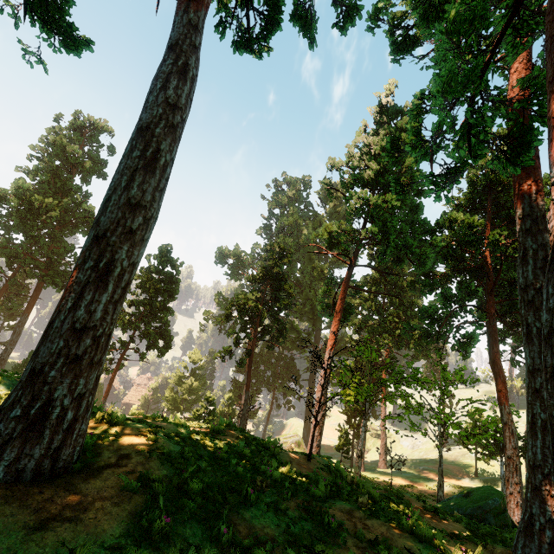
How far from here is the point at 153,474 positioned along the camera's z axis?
5234 millimetres

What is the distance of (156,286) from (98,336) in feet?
94.2

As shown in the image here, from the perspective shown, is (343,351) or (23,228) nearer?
(23,228)

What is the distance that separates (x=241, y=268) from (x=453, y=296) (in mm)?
45041

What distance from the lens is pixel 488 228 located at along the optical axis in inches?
1033

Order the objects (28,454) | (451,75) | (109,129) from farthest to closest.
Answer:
1. (109,129)
2. (451,75)
3. (28,454)

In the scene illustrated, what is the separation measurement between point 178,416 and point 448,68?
42.5 ft

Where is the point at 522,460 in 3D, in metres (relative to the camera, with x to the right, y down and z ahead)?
(41.33, 30.98, 46.66)

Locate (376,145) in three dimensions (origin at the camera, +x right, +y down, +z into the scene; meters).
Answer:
(8.80, -11.54, 24.38)

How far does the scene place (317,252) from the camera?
23.8m

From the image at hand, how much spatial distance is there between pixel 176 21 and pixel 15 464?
948cm

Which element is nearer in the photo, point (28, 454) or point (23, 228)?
point (28, 454)

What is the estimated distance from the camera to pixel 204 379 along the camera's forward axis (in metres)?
52.7

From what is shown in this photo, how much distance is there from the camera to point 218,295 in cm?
5781

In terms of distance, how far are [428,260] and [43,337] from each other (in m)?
24.1

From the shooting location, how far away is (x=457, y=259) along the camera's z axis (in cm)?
2583

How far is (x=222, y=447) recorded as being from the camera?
8.41 metres

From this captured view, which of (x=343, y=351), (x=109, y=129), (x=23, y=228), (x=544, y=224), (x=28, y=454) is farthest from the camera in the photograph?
(x=343, y=351)

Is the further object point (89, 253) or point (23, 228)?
point (23, 228)

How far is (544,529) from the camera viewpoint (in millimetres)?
6980

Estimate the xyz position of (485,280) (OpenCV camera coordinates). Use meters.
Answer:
(20.12, 0.29, 26.77)

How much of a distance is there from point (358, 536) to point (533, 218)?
1058 centimetres

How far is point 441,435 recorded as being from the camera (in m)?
22.6
